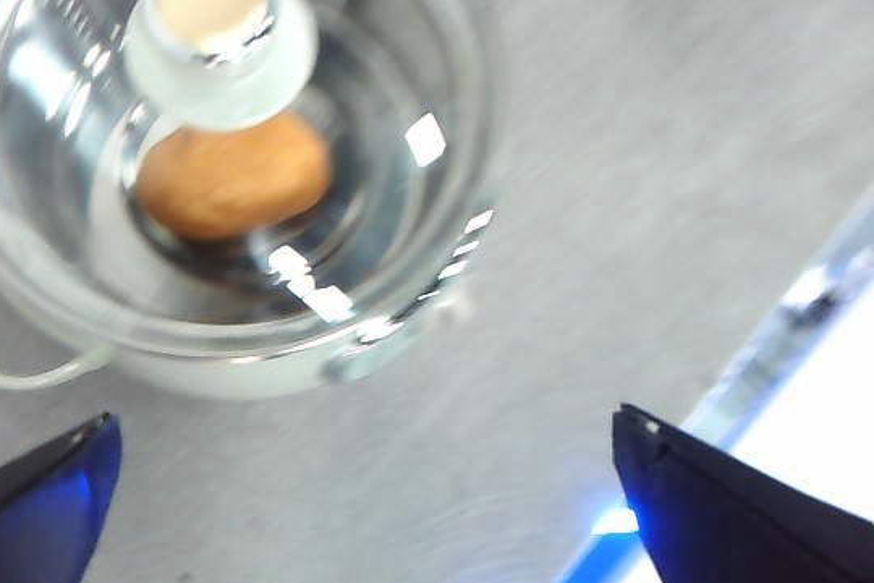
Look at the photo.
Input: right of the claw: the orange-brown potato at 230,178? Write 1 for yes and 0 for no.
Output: 0
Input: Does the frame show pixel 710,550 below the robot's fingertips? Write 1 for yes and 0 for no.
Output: 1
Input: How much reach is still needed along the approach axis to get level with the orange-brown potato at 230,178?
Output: around 23 centimetres
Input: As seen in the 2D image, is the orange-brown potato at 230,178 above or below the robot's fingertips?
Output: above
